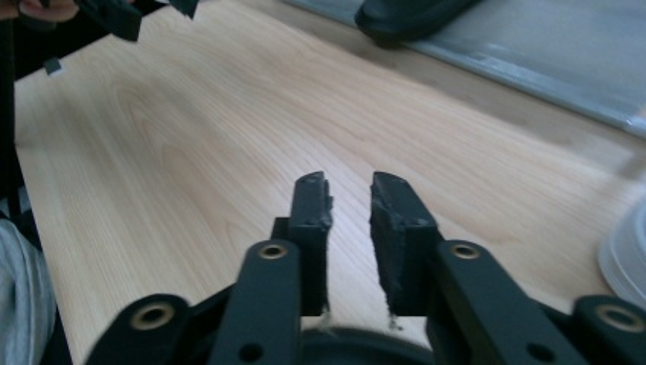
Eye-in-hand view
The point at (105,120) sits 369 millimetres from the camera.
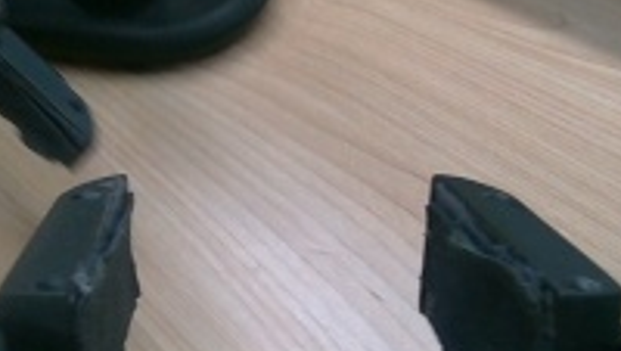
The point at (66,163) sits 180 millimetres from the camera.
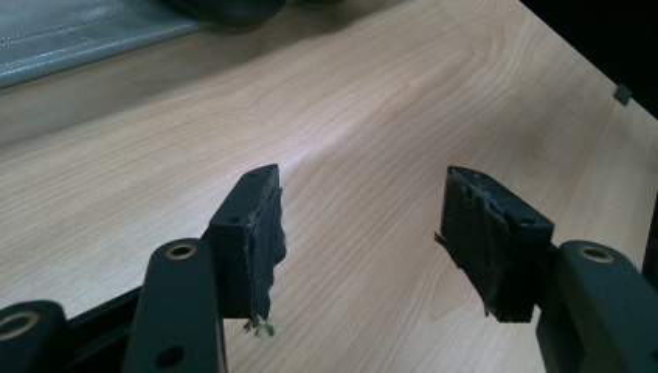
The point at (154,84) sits 210 millimetres from the camera.
